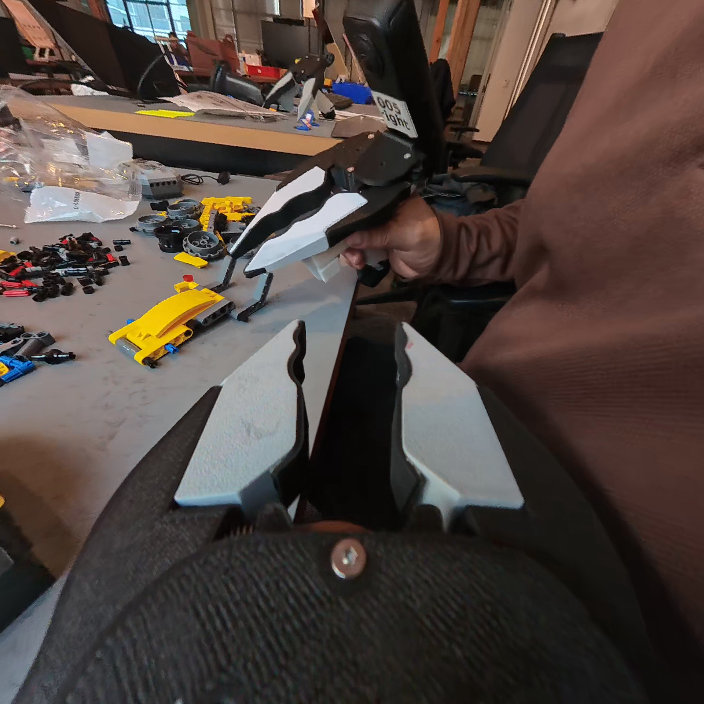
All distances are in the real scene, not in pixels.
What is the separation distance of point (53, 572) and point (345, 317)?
0.220m

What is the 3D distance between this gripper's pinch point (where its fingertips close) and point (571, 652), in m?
0.129

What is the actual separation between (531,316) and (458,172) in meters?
0.734

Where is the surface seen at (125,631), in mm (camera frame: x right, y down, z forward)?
(-32, 40, 42)

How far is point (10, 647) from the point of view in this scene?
10.1cm

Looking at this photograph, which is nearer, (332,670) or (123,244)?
(332,670)

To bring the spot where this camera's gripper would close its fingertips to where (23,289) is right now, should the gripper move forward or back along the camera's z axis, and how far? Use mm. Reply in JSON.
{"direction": "forward", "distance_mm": 94}

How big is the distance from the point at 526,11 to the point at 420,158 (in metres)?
7.853

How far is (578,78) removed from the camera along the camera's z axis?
84.0cm

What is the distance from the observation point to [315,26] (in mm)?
4909

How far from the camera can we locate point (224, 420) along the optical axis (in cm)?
8.1

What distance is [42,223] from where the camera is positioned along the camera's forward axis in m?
0.354

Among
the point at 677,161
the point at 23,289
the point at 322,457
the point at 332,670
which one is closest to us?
the point at 332,670

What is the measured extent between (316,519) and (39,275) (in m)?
0.327

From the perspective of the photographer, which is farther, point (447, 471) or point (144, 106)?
point (144, 106)

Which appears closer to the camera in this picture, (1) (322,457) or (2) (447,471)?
(2) (447,471)

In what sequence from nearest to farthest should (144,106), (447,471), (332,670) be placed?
(332,670)
(447,471)
(144,106)

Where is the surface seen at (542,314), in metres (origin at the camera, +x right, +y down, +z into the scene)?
(0.116, -0.023, 0.179)

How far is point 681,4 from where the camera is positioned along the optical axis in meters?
0.129

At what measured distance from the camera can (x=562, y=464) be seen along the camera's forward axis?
0.475 feet

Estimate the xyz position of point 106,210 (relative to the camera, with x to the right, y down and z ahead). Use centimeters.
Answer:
(-30.7, -17.7, 37.0)

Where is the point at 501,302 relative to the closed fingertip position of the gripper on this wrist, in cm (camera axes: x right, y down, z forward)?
(16.6, -4.0, 17.4)

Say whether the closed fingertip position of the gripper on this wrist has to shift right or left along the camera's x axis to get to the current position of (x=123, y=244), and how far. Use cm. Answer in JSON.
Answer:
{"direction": "left", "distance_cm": 25.5}

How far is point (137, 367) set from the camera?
0.199m

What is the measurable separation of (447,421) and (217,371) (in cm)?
17.1

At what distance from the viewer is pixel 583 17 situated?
4.066m

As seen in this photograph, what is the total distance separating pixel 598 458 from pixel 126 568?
0.165 m
